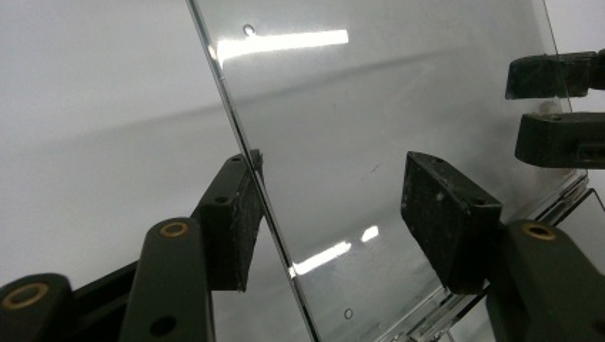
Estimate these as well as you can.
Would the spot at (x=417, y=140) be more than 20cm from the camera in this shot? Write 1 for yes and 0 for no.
0

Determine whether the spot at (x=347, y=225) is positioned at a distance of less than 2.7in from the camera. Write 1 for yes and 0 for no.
0

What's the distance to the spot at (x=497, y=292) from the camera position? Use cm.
It's roughly 6.7cm from the lens.

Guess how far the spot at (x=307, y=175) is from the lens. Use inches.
Around 5.4in.

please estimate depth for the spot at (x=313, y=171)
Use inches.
The camera is 5.5in from the spot at (x=313, y=171).

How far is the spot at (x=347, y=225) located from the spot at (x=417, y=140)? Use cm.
The distance is about 6.5cm.

